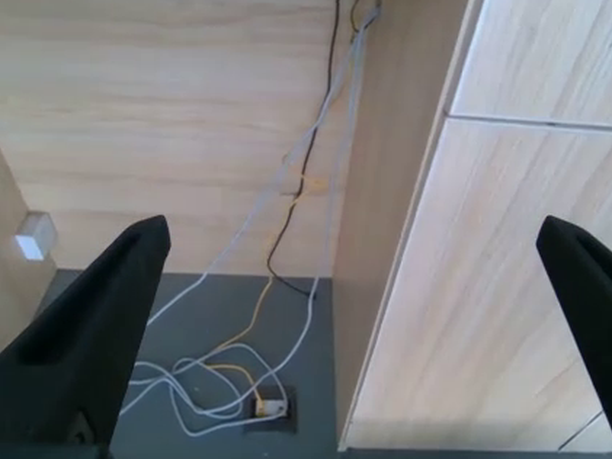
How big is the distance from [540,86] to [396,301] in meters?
0.29

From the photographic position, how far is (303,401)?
1.07 m

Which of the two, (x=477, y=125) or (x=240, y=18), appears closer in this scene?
(x=477, y=125)

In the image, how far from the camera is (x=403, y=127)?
1.821ft

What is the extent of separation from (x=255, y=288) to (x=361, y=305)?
1.710 feet

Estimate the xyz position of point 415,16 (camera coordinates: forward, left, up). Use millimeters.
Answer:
(538, -118, 228)

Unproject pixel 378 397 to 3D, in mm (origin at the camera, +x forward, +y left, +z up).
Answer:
(775, -118, -272)

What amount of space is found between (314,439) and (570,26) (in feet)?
2.96

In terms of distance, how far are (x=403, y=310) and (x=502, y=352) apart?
0.588 feet

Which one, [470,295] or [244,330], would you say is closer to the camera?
[470,295]

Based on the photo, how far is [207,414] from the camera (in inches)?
40.62

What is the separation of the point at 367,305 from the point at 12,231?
81.0 cm

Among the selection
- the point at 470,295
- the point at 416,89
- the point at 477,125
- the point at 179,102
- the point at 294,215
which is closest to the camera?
the point at 477,125

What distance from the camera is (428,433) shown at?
0.87 metres

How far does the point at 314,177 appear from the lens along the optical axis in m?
1.06

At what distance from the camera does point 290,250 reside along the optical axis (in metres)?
1.22

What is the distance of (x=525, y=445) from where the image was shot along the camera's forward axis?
35.80 inches

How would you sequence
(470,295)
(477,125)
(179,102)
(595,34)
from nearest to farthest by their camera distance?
(595,34)
(477,125)
(470,295)
(179,102)

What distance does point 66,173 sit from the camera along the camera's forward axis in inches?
42.73

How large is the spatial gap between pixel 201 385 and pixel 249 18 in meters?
0.75

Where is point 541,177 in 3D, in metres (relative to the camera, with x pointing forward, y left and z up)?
(0.444, -0.215, 0.046)

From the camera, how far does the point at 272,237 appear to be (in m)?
1.20

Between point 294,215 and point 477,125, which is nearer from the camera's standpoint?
point 477,125
